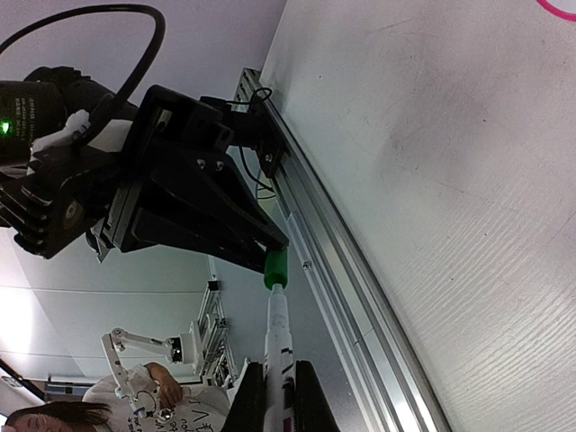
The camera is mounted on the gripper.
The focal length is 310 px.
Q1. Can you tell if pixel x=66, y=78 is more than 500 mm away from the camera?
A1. no

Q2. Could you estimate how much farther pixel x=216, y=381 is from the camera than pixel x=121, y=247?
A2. 796 mm

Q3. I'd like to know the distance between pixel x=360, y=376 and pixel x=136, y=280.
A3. 1657 mm

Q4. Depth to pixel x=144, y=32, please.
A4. 503 mm

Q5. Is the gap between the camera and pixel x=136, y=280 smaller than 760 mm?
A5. no

